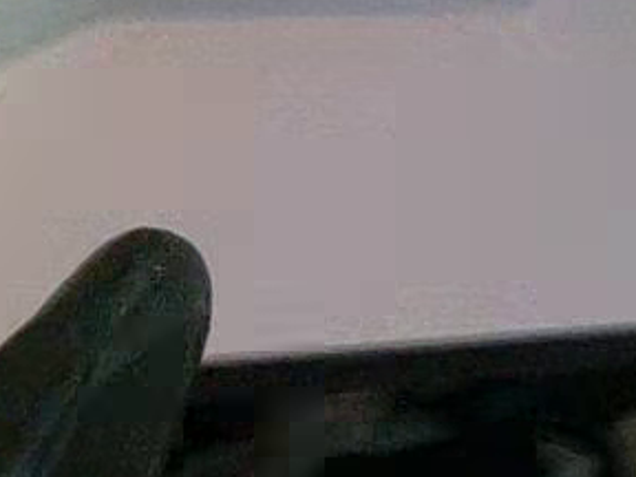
Prompt: Please compute the straight-line distance between the surface at (x=327, y=369) and the surface at (x=58, y=301).
A. 0.174 m
B. 0.085 m
Response: A.

Prompt: What distance separates the surface at (x=5, y=32) from the camera?
A. 0.427 m
B. 0.754 m
Response: A.

Prompt: What's the depth of the surface at (x=550, y=321) in this frame?
A. 1.256 m
B. 0.572 m
C. 0.260 m
Response: C.

